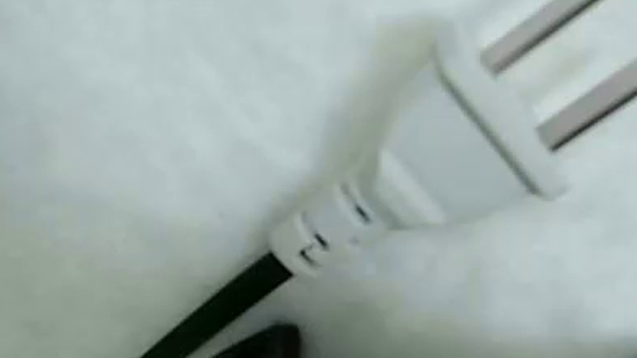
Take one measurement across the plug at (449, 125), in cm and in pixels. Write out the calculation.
True size: about 2.0 cm
Opposite edges: (405, 86), (527, 193)
Apparent size = sqrt((527 - 405)^2 + (193 - 86)^2) = 162 px
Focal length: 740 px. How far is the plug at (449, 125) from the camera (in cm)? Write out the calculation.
Depth = focal length * true size / apparent size = 740 * 2.0 / 162 = 9.1 cm
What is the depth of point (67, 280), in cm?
11.3
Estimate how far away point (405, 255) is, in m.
0.109
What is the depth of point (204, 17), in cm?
9.3
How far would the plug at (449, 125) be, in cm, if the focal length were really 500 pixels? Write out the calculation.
Depth = focal length * true size / apparent size = 500 * 2.0 / 162 = 6.2 cm
